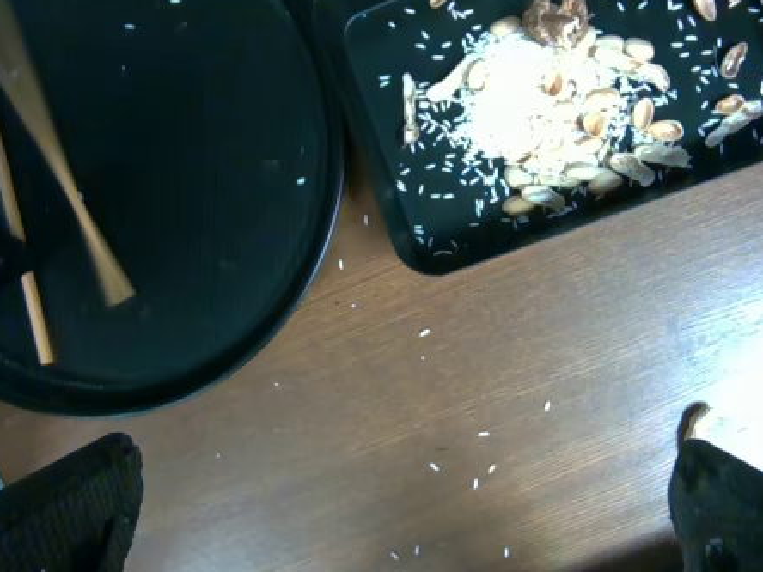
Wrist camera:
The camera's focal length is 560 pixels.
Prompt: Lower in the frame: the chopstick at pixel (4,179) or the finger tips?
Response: the finger tips

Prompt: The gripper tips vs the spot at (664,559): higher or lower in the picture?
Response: higher

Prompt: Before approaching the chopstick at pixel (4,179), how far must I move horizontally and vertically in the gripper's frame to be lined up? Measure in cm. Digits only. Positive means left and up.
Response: 28.5, -3.9

